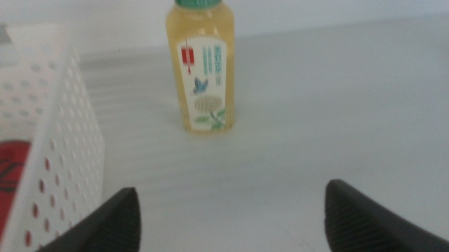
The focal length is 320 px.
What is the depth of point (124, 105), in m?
0.402
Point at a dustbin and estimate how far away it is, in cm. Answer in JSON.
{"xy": [48, 140], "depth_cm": 18.4}
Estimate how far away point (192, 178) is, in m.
0.319
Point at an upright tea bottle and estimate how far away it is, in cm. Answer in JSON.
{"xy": [201, 66], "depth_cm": 27.9}
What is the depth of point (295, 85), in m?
0.419
